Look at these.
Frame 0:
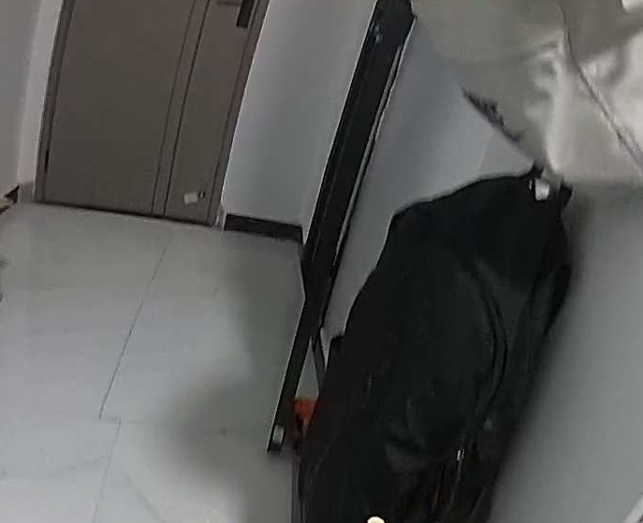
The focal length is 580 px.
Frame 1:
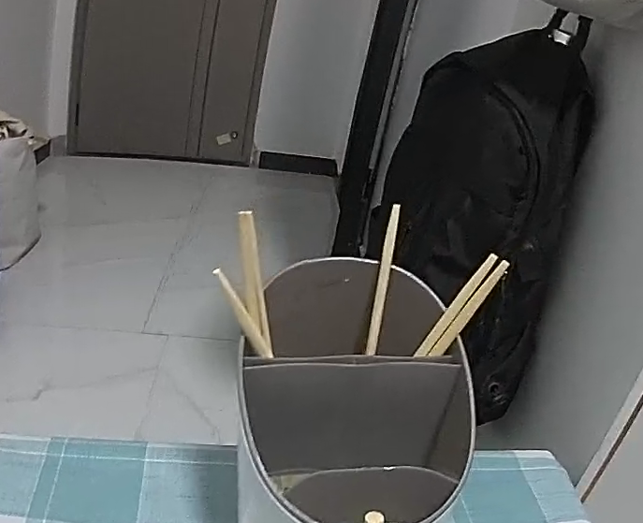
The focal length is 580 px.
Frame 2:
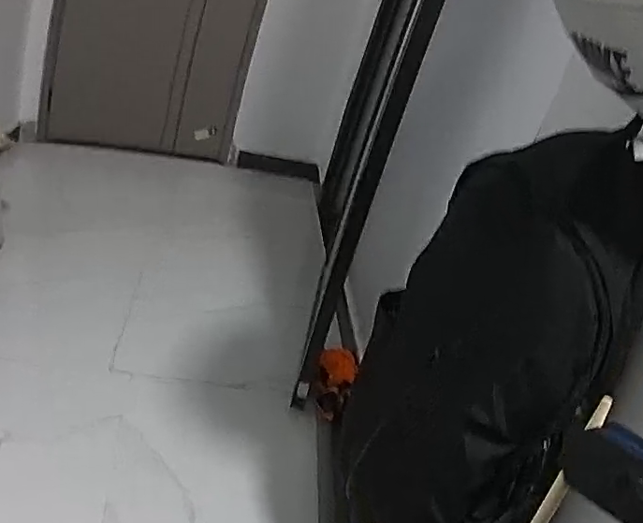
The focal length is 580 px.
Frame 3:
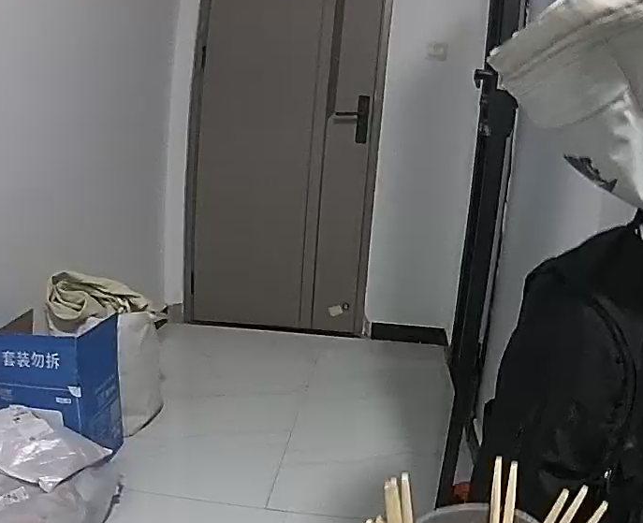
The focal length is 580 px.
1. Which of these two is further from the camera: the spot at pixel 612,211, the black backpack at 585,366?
spot at pixel 612,211
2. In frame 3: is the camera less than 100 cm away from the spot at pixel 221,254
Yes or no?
No
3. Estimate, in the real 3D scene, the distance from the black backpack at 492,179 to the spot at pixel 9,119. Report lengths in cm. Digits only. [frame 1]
135.6
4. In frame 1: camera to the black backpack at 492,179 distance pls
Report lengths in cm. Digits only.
48.1
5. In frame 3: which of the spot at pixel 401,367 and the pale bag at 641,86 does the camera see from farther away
spot at pixel 401,367
